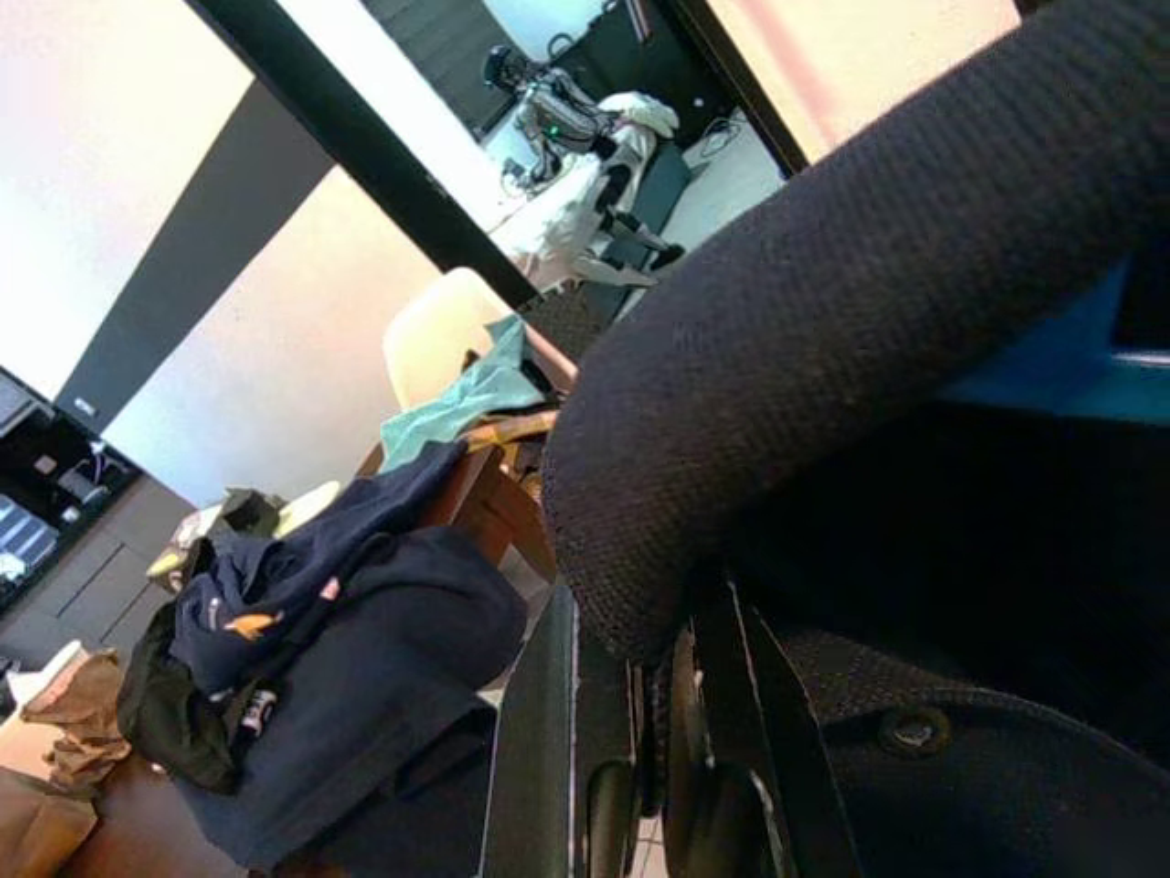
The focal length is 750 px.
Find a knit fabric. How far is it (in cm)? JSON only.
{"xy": [997, 191], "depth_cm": 5.4}
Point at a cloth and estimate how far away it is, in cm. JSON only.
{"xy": [494, 385], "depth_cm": 104.6}
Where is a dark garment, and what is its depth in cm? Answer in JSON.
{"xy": [258, 577], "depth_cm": 63.5}
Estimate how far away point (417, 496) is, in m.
0.715
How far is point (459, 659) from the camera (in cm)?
60.9
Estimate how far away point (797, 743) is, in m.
0.065
